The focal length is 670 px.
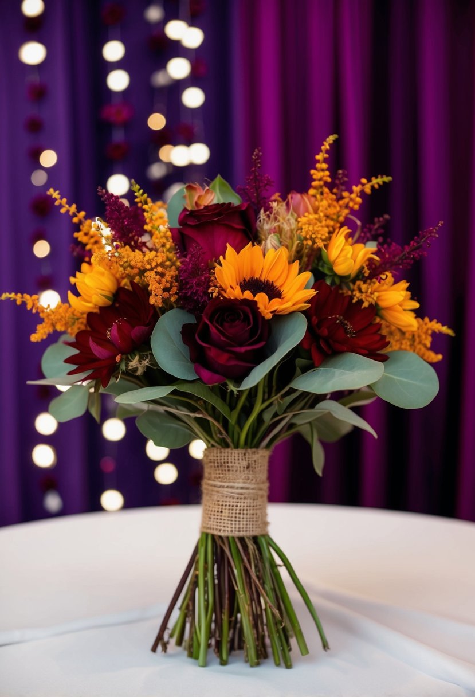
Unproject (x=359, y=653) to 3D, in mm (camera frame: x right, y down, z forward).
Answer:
(129, 322, 709)

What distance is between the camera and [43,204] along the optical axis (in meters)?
2.16

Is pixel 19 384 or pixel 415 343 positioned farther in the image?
pixel 19 384

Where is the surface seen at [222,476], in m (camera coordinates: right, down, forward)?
(-0.02, 0.14, 0.74)

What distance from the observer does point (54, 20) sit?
84.6 inches

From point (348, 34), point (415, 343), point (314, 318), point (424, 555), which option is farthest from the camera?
point (348, 34)

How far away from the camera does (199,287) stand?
0.64 metres

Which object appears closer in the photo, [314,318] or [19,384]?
[314,318]

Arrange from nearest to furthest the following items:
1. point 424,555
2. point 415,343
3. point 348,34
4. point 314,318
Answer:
point 314,318, point 415,343, point 424,555, point 348,34

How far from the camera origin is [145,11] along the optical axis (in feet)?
7.32

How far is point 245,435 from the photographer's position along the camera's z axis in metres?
0.73

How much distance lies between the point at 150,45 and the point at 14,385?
1.20 metres

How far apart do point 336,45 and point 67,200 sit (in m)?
0.98

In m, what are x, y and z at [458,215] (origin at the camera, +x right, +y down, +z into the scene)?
(0.69, -0.42, 2.11)

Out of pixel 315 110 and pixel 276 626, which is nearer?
pixel 276 626

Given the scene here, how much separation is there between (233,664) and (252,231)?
448 millimetres

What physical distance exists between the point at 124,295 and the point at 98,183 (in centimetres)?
173

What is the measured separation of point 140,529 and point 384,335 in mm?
645

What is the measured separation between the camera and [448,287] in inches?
79.7

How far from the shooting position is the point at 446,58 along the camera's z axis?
79.8 inches

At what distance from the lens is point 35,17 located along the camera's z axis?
214cm

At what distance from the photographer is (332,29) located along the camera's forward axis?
2.08m

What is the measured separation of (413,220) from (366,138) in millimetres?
296
